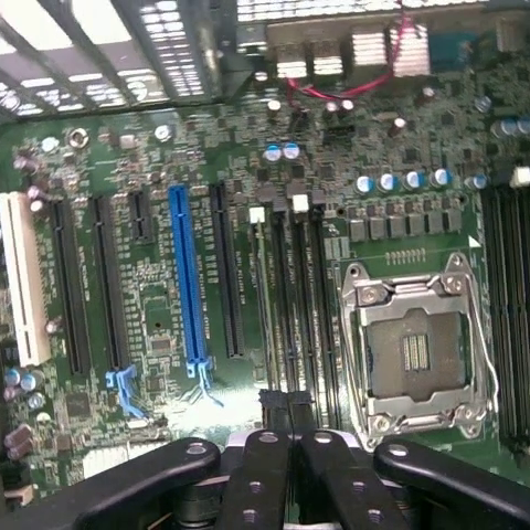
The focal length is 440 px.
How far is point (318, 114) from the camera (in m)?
0.23
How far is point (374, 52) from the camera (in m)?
0.20
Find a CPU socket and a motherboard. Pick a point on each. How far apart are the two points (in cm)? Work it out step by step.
CPU socket: pixel (415, 353), depth ~ 23.4 cm
Motherboard: pixel (187, 265), depth ~ 22.5 cm
Gap across the image ~ 13.0 cm
Depth gap = 23.4 - 22.5 = 0.9 cm
Total distance = sqrt(gap across the image**2 + depth gap**2) = sqrt(13.0**2 + 0.9**2) = 13.0 cm
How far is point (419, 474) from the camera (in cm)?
9.2
